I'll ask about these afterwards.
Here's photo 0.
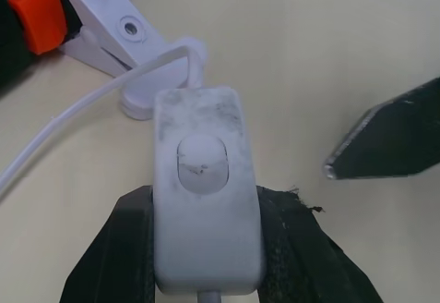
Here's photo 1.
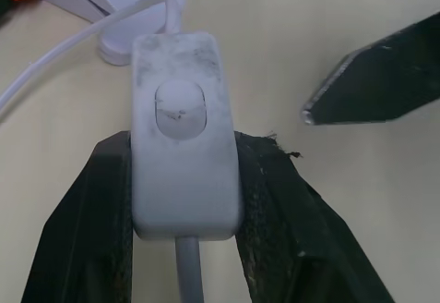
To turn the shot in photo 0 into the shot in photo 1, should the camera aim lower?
yes
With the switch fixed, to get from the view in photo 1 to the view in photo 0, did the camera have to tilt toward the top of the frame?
yes
